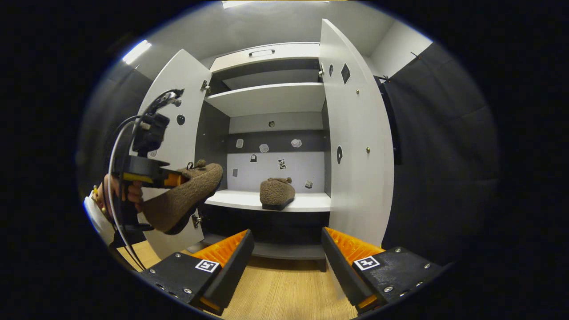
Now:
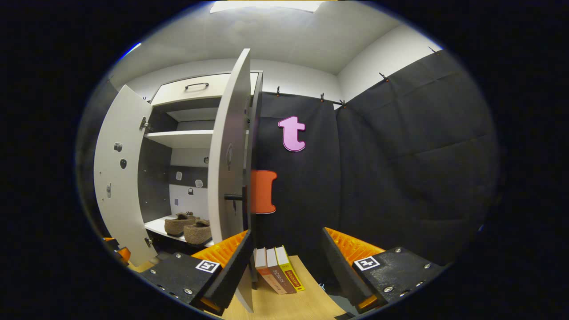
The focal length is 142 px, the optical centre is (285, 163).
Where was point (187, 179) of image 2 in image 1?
[249, 145]
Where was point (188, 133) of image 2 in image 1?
[264, 88]
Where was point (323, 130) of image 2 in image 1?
hidden
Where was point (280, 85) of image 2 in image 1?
hidden
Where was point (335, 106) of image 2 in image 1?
[381, 81]
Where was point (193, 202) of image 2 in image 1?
[256, 170]
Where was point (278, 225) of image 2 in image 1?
hidden
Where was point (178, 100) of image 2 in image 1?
[242, 64]
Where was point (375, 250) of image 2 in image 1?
on the gripper
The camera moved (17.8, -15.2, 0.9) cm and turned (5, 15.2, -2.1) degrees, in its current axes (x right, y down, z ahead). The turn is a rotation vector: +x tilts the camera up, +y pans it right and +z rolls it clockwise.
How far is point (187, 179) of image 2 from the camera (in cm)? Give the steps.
Match in image 1: (249, 145)
Lens distortion: too large to triangulate
Depth ≈ 64.9 cm
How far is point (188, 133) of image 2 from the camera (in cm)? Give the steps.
Match in image 1: (264, 88)
Lens distortion: too large to triangulate
Depth ≈ 43.0 cm
